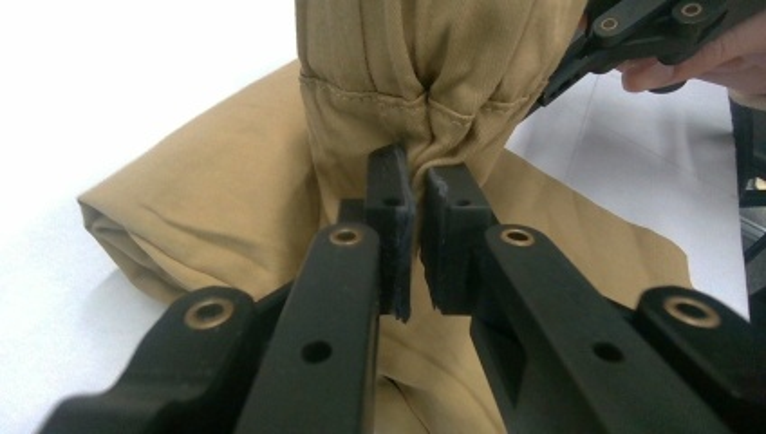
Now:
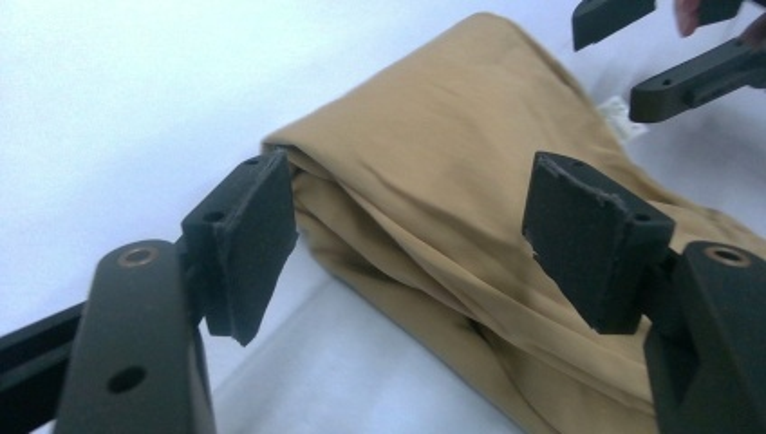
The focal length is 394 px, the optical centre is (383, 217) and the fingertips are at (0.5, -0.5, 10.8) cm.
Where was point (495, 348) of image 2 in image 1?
[406, 395]
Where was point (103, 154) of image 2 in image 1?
out of view
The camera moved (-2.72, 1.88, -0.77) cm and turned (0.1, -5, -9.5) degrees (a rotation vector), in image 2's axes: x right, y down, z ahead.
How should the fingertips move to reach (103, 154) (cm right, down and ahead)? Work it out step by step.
Same point in image 1: out of view, so can't triangulate
Depth by eye ~ 15.6 cm
Right of the camera = (x - centre x) * depth / focal length = (103 - 383) * 15.6 / 394 = -11.1 cm
Down from the camera = (y - centre y) * depth / focal length = (154 - 217) * 15.6 / 394 = -2.5 cm
Offset = (right, down, depth) - fingertips = (-11.1, -2.5, 15.6) - (0.5, -0.5, 10.8) = (-11.6, -2.0, 4.8) cm
Between the fingers? no
